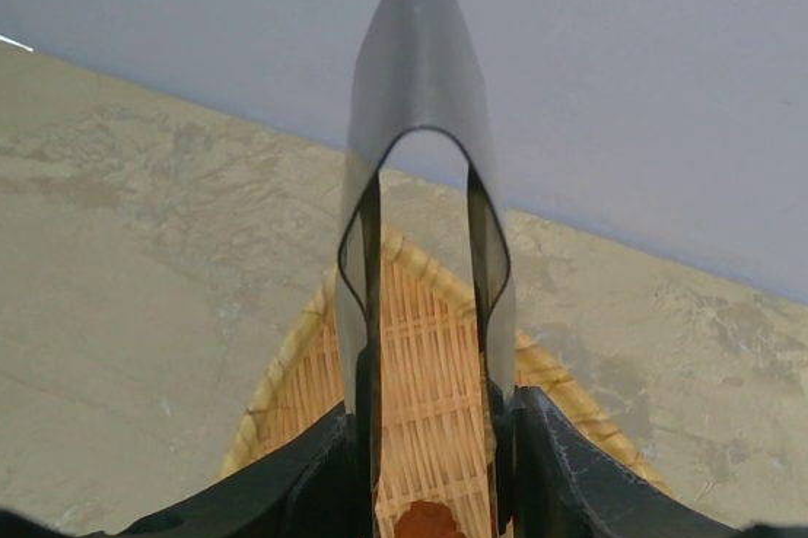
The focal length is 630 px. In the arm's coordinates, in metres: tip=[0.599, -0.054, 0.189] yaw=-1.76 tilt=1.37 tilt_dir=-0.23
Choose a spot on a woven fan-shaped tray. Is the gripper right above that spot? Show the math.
Woven fan-shaped tray: pixel (432, 375)
Where the gripper would land: (395, 520)
Gap right in the image ≈ 0.012 m
Gap up in the image ≈ 0.065 m
Image right, in the arm's axes = (cos(yaw), sin(yaw)) = (cos(-1.76), sin(-1.76)) = (-0.188, -0.982)
Image up, in the arm's axes = (-sin(yaw), cos(yaw)) = (0.982, -0.188)
Move = gap right × image right + gap up × image up = 0.012 × (-0.188, -0.982) + 0.065 × (0.982, -0.188) = (0.062, -0.024) m
Goal = tip + move = (0.599, -0.054) + (0.062, -0.024) = (0.661, -0.078) m
Length of the move = √(0.062² + (-0.024)²) = 0.066 m
Lined up (within 0.02 m)? 0.066 ≥ 0.02, so no
